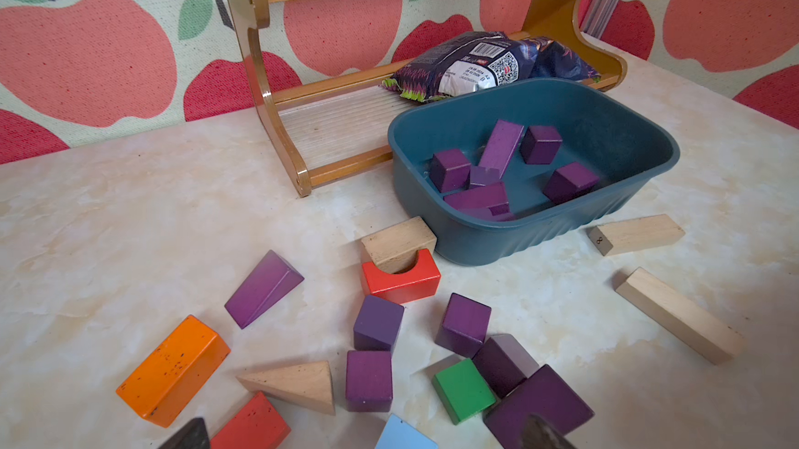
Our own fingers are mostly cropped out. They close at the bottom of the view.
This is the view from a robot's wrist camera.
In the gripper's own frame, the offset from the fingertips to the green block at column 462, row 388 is 6.8 cm right, 7.9 cm down and 8.3 cm forward.
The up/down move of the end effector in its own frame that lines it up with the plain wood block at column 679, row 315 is 5.6 cm down.
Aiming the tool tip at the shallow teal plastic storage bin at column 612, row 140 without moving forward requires 25.8 cm right and 4.3 cm up.
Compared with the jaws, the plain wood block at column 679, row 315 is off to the right.
